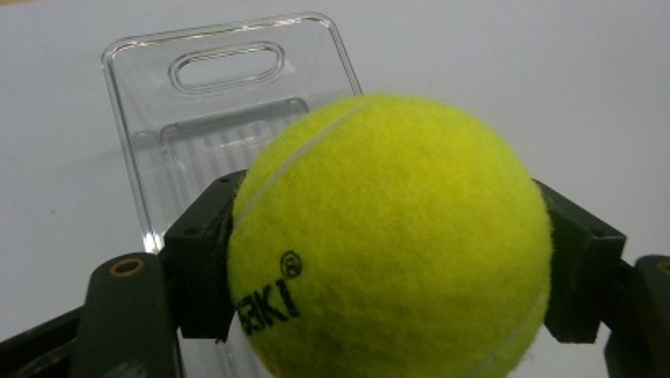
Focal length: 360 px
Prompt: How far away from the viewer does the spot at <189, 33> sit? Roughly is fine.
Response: Measured from the camera, the spot at <189, 33> is 15 centimeters away.

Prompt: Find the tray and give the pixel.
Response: <154, 98>

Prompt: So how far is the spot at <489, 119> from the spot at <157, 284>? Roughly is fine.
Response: The estimated distance from the spot at <157, 284> to the spot at <489, 119> is 26 centimeters.

